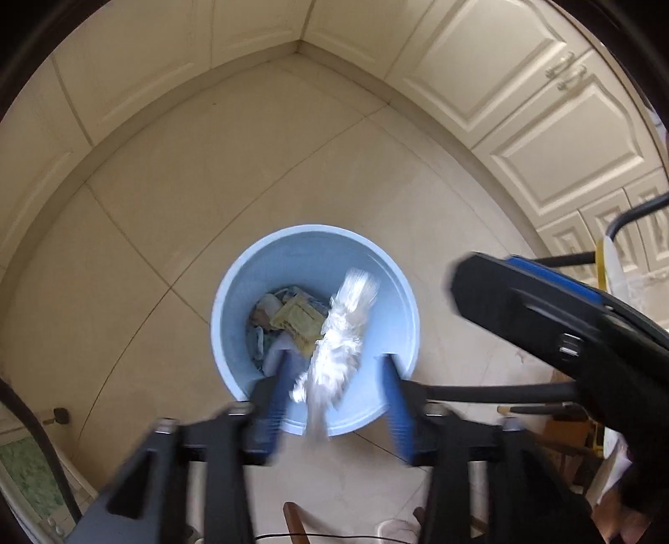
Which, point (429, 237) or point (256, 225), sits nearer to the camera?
point (256, 225)

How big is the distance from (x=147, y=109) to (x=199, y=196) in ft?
1.327

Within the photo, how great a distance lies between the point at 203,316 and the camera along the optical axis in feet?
1.369

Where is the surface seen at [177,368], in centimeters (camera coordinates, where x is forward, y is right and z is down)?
(38.1, -26.7, 12.9)

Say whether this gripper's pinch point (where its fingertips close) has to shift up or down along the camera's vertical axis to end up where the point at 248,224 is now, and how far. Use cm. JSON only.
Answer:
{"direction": "up", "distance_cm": 16.6}

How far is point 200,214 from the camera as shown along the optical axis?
0.455m

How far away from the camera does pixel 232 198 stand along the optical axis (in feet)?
1.581

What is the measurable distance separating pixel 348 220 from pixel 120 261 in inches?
18.99

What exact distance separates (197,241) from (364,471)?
1.797 feet

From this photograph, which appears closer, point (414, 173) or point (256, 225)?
point (256, 225)

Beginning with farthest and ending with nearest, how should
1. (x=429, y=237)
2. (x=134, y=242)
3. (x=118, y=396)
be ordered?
(x=429, y=237)
(x=134, y=242)
(x=118, y=396)

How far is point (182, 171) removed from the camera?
0.460 metres

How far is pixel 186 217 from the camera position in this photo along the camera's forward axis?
1.459 feet

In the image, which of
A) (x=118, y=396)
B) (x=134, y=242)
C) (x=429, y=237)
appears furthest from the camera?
(x=429, y=237)

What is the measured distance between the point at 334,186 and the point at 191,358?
1.487ft

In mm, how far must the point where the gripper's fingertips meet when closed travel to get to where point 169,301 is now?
398

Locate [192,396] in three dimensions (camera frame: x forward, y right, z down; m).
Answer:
(0.378, -0.241, 0.176)

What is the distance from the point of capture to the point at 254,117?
0.542 metres

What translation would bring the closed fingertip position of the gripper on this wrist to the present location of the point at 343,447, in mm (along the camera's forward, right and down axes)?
(302, 16, 252)

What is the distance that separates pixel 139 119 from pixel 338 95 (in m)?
0.587

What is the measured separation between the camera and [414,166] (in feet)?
2.098

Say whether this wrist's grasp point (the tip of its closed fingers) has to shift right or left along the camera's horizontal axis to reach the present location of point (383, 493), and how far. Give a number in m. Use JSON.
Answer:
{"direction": "right", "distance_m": 0.102}

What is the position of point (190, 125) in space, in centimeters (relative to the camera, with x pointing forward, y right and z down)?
(48.7, -35.9, -41.5)

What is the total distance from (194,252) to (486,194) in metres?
0.839

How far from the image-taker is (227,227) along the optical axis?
0.466 meters

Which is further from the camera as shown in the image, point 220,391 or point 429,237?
point 429,237

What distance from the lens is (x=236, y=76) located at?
1.830ft
